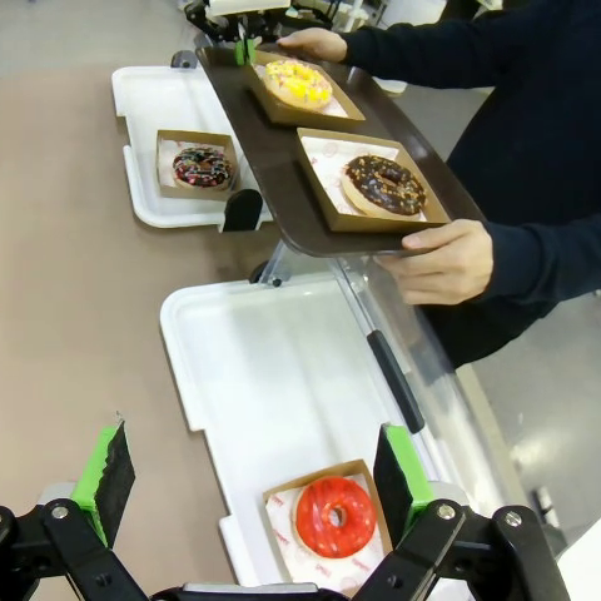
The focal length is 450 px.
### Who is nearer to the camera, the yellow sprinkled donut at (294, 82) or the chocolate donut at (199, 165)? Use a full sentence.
Comparing the yellow sprinkled donut at (294, 82) and the chocolate donut at (199, 165), the smaller distance from the camera belongs to the yellow sprinkled donut.

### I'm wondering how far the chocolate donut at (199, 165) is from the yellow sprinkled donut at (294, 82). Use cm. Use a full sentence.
Measured point to point, the yellow sprinkled donut at (294, 82) and the chocolate donut at (199, 165) are 22.6 centimetres apart.

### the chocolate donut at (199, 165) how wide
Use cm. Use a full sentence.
Width-wise, the chocolate donut at (199, 165) comes in at 9.3 centimetres.

